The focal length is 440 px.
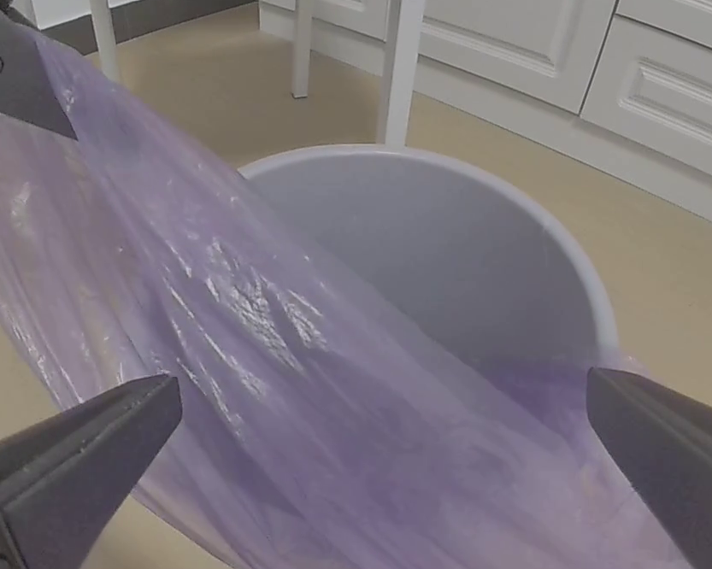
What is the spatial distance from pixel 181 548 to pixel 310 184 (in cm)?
30.3

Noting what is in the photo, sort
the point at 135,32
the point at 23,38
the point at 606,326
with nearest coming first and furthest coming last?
the point at 23,38, the point at 606,326, the point at 135,32

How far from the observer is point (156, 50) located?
2.897 ft

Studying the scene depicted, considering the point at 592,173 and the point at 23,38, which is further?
the point at 592,173

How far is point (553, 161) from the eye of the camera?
2.263 feet

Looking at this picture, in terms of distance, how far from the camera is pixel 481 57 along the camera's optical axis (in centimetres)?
66.6

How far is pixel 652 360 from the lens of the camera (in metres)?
0.456

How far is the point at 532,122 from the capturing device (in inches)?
27.56

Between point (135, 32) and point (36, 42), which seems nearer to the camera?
point (36, 42)

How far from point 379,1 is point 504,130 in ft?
1.128

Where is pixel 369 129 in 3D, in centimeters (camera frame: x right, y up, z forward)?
(2.3, 26.0, 71.9)

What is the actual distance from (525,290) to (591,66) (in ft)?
1.689

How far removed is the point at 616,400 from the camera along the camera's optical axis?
0.086 m

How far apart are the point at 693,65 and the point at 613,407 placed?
0.643 meters

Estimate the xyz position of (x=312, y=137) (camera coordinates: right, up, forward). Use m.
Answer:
(-0.073, 0.238, 0.696)

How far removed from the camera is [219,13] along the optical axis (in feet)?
3.429

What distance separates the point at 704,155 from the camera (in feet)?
1.757

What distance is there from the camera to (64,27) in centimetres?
77.8

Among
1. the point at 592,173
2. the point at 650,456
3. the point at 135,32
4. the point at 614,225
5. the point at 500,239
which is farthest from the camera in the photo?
the point at 135,32

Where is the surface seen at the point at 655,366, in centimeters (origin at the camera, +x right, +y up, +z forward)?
(33.2, -11.0, 45.2)

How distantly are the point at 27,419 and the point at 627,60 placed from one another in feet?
2.800

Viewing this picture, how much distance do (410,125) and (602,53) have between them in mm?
342

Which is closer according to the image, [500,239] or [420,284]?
[500,239]
